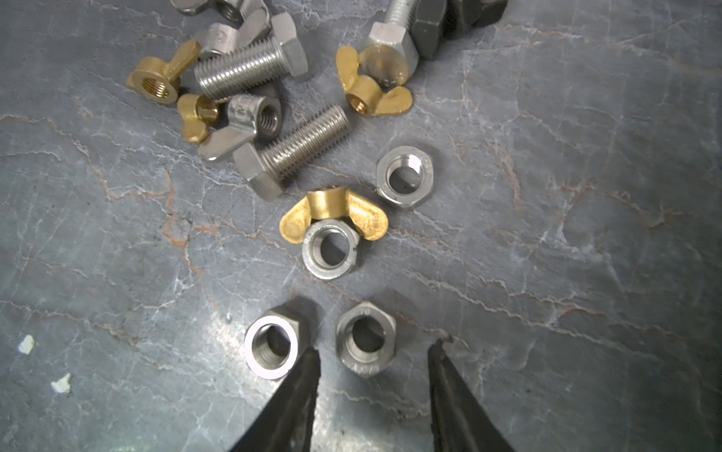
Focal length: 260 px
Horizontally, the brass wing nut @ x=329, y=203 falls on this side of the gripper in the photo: left
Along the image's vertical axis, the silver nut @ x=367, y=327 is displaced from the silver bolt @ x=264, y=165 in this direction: down.
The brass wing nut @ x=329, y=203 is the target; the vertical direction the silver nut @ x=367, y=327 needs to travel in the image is up.
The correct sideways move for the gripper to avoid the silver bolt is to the right.
